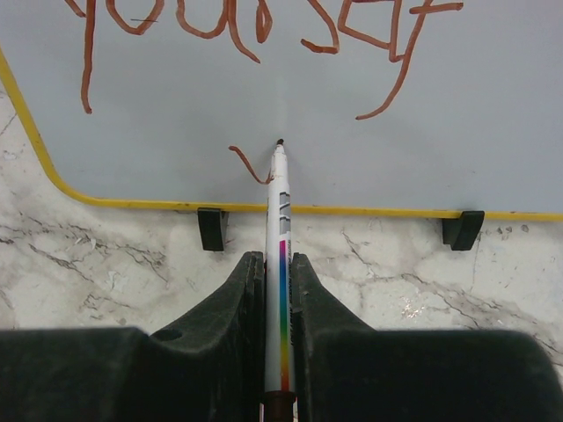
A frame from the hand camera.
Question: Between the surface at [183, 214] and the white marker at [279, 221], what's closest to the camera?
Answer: Pretty sure it's the white marker at [279, 221].

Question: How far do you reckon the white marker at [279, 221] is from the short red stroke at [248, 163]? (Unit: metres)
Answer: ~0.063 metres

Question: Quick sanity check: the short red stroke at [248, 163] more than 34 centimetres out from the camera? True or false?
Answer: false

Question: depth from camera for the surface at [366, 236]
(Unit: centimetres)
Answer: Somewhere near 25.7 centimetres.

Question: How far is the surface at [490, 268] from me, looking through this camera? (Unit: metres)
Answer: Maybe 0.257 metres.

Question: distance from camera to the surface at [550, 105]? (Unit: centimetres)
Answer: Maybe 18.1 centimetres.

